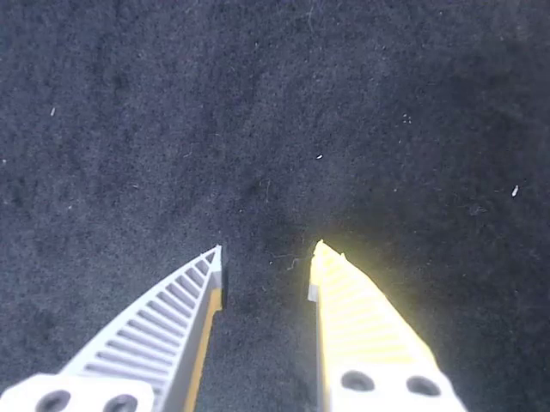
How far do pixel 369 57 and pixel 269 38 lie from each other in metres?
0.037

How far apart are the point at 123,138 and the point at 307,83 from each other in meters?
0.072

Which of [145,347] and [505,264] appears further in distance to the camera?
[505,264]

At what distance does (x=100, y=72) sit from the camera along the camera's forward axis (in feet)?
0.476

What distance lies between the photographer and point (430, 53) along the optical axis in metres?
0.143

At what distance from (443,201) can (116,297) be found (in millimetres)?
131

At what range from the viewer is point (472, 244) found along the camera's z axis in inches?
5.90

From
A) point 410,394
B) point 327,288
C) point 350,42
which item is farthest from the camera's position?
point 350,42

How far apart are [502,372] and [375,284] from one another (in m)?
0.062

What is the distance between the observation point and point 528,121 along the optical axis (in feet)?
0.476

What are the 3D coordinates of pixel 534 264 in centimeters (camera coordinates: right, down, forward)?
(10.3, 2.5, 15.0)

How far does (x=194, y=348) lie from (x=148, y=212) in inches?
2.74

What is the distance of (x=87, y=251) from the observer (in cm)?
15.1

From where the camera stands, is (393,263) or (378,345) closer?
(378,345)

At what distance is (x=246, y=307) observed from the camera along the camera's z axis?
153mm

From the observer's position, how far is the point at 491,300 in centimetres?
15.2

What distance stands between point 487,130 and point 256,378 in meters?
0.130

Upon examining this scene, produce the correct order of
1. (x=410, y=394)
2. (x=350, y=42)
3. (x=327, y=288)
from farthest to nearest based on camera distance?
(x=350, y=42)
(x=327, y=288)
(x=410, y=394)

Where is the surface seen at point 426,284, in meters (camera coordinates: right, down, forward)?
(0.063, 0.032, 0.152)

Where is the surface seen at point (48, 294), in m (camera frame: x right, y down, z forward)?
(-0.084, 0.037, 0.153)

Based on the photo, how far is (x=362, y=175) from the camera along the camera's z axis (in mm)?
148

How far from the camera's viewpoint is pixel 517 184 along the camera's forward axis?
147 mm

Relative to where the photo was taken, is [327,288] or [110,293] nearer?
[327,288]
